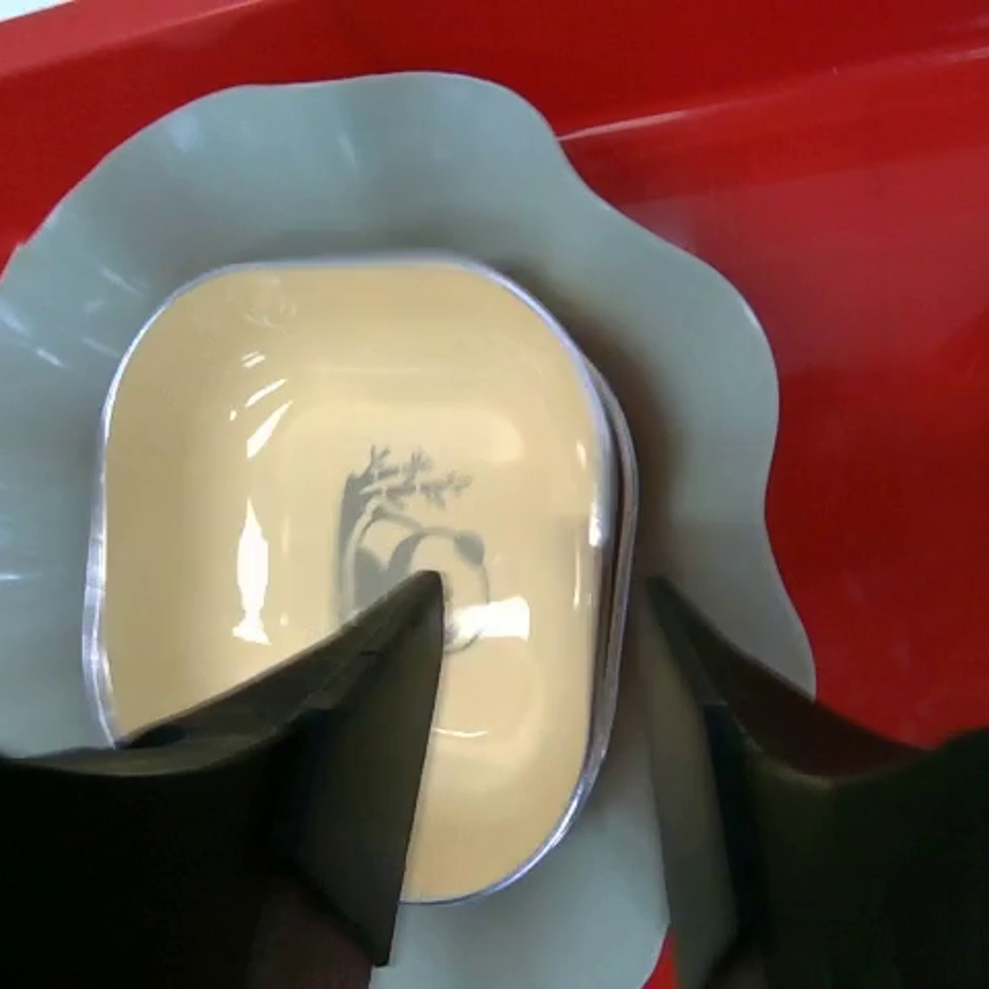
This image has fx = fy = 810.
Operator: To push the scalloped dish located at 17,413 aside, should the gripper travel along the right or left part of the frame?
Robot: Left
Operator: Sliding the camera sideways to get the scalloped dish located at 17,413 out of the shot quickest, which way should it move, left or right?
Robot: Right
